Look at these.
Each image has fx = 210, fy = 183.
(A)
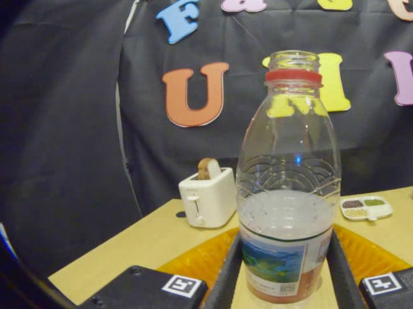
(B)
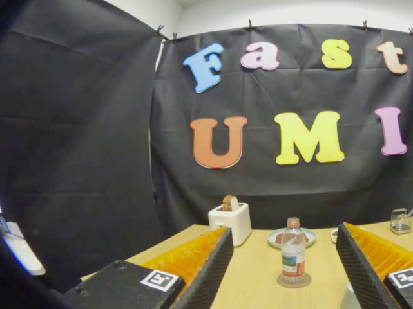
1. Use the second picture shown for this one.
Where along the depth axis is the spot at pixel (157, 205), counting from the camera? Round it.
The spot at pixel (157, 205) lies at roughly 123cm from the camera.
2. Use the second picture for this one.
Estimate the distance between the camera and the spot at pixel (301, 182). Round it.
The z-distance from the camera to the spot at pixel (301, 182) is 94cm.
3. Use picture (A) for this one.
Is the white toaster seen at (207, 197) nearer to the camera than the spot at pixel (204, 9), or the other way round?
Of the spot at pixel (204, 9) and the white toaster seen at (207, 197), the shallower in depth is the white toaster seen at (207, 197).
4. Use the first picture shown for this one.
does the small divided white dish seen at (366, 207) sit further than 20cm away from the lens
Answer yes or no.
Yes.
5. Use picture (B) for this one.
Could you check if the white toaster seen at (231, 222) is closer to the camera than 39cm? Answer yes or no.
No.
